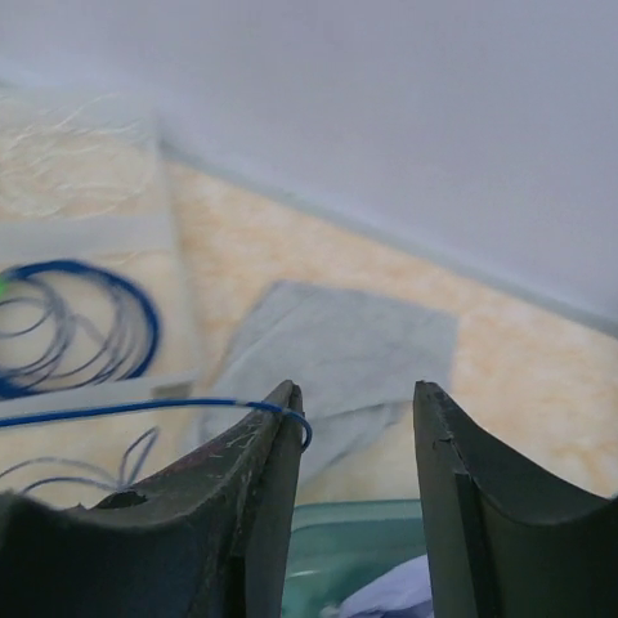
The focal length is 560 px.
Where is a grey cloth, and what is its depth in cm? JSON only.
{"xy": [349, 341], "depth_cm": 48.8}
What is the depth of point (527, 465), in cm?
8.9
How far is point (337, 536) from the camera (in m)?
0.386
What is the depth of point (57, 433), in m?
0.411
